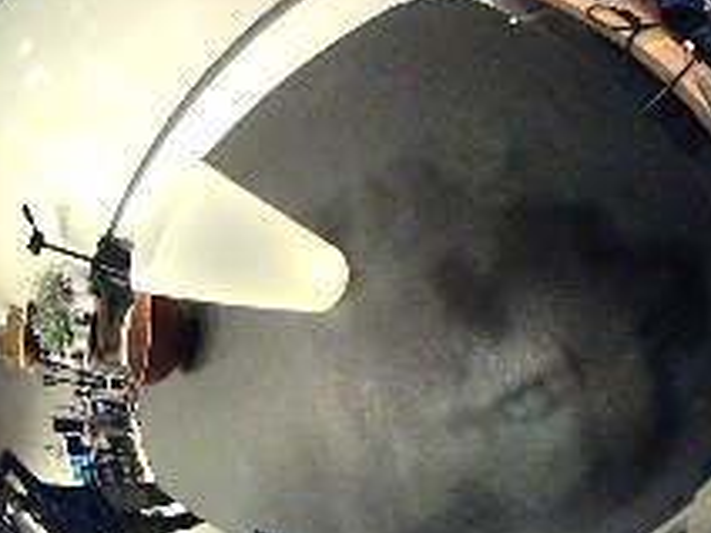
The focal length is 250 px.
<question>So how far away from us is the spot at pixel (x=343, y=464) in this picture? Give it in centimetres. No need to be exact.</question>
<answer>Roughly 21 centimetres.</answer>
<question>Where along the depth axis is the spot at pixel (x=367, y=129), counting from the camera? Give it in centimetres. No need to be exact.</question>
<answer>That's 31 centimetres.</answer>
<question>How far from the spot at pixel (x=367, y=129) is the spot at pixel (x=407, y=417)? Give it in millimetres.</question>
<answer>I get 328 millimetres.</answer>
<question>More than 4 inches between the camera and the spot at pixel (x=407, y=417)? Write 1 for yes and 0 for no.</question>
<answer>1</answer>
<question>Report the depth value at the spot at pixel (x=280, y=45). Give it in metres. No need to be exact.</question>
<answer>0.46 metres or so.</answer>
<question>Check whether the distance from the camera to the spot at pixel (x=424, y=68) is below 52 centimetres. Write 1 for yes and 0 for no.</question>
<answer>1</answer>
